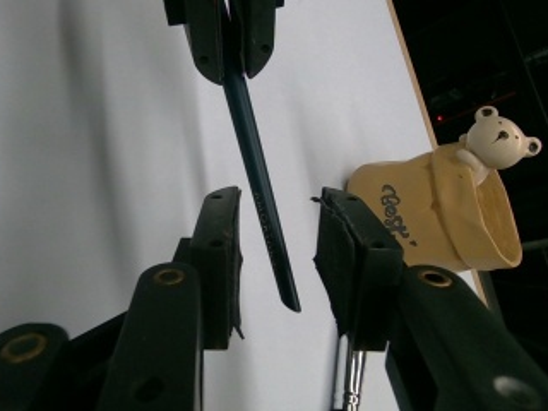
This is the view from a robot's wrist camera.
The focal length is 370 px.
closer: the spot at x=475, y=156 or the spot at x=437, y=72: spot at x=475, y=156
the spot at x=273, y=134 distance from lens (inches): 9
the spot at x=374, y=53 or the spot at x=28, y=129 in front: spot at x=28, y=129
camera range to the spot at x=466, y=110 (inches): 74
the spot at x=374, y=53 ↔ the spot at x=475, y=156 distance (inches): 9
